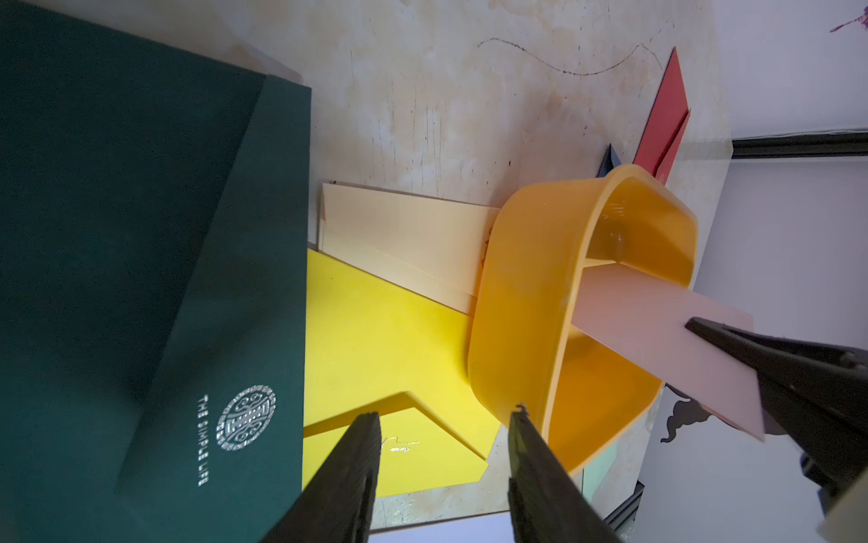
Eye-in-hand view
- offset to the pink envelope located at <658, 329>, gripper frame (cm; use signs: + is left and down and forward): [-14.5, 3.9, 9.6]
